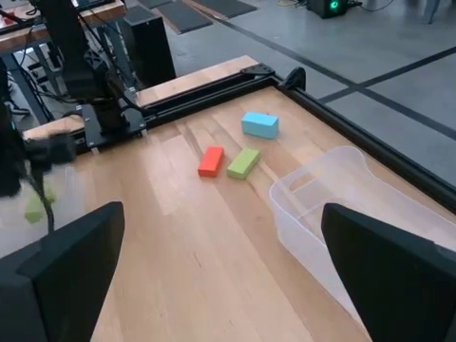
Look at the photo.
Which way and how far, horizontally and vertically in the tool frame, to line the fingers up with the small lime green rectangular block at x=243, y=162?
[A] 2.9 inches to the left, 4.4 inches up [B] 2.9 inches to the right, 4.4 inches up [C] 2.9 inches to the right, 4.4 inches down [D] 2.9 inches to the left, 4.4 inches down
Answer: [C]
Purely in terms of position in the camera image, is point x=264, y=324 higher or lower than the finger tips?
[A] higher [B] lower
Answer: [B]
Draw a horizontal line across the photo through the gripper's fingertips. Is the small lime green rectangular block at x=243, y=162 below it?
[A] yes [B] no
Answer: [B]
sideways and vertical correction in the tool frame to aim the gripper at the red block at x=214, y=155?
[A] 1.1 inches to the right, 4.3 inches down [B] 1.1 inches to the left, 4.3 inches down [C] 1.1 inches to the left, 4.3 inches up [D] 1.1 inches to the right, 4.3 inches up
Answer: [A]
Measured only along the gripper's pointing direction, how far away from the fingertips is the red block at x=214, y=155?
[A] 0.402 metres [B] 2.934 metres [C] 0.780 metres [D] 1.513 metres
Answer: [A]
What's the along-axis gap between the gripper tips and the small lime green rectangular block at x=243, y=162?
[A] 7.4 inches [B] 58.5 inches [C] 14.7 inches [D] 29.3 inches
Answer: [C]
